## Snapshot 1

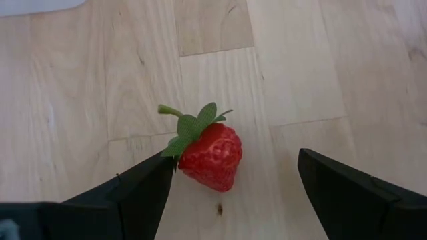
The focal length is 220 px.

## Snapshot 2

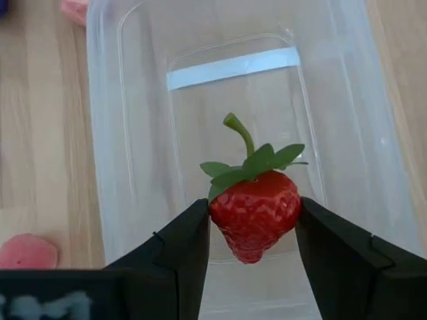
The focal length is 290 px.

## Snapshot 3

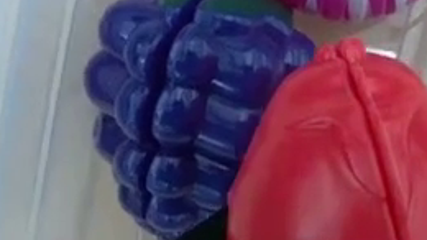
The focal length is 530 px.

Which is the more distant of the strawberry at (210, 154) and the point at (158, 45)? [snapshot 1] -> the point at (158, 45)
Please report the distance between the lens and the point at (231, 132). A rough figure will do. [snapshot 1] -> 10cm
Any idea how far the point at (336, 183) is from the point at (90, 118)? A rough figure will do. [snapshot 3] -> 10cm
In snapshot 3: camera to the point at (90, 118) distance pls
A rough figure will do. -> 15cm
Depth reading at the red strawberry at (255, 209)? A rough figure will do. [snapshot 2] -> 9cm
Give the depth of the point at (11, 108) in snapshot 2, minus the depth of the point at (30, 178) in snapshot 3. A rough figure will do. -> 5cm
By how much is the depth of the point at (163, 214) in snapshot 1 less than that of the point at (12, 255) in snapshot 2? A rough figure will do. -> 5cm
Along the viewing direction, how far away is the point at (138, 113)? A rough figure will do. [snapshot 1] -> 13cm
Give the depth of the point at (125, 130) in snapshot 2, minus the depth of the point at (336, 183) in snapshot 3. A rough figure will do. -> 12cm
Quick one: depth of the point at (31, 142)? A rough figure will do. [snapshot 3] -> 16cm
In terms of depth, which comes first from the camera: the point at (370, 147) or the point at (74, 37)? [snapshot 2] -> the point at (370, 147)
